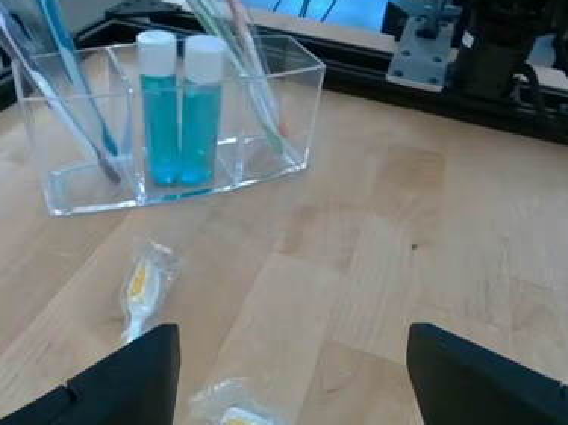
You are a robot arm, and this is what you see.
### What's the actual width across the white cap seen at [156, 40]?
2.2 cm.

